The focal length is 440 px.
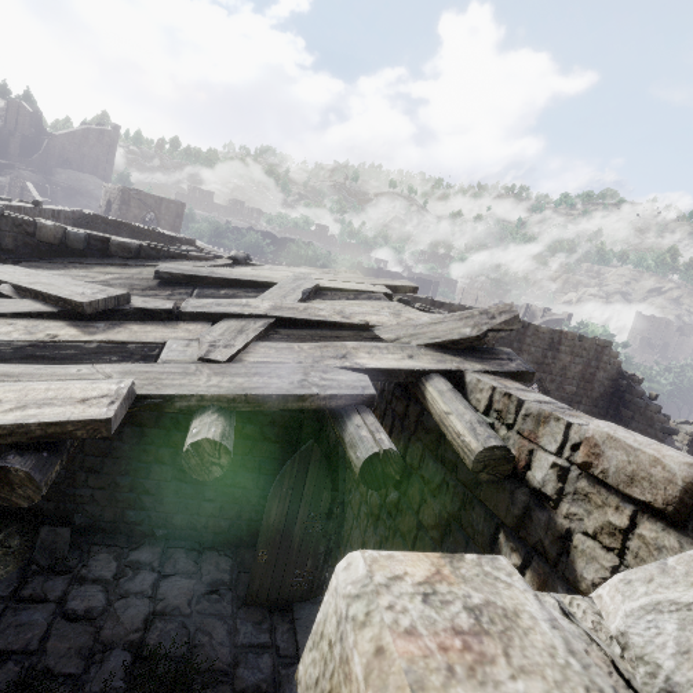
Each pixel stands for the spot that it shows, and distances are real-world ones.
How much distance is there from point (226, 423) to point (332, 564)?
5.23m

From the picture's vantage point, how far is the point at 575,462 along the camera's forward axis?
3.74 meters

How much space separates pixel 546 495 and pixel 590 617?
10.6ft

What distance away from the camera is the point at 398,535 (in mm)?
6202

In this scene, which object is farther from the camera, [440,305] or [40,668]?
[440,305]

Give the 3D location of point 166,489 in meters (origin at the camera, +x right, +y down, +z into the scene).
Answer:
(-4.31, 3.37, 10.49)

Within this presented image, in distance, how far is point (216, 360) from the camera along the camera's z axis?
475 centimetres

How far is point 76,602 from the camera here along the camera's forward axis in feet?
28.2

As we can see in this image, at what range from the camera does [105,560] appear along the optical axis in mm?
9793

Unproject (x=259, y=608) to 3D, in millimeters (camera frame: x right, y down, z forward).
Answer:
(-1898, 5579, 9827)

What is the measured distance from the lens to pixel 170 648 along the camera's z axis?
27.4 ft

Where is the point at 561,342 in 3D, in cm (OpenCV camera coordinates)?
(1131, -31, 2423)

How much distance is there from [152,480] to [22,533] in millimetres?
2850

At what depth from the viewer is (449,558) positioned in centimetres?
104

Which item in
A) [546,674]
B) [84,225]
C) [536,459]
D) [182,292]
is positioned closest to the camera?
[546,674]

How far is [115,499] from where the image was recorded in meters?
10.3

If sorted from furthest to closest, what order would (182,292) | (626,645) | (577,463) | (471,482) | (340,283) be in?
(340,283) > (182,292) > (471,482) > (577,463) > (626,645)

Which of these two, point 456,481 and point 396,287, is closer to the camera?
point 456,481

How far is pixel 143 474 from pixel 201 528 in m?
2.00

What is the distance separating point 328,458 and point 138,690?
4.92m

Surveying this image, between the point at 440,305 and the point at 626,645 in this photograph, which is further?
the point at 440,305

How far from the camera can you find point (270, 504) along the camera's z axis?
9.26m

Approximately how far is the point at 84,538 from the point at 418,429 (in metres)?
8.72
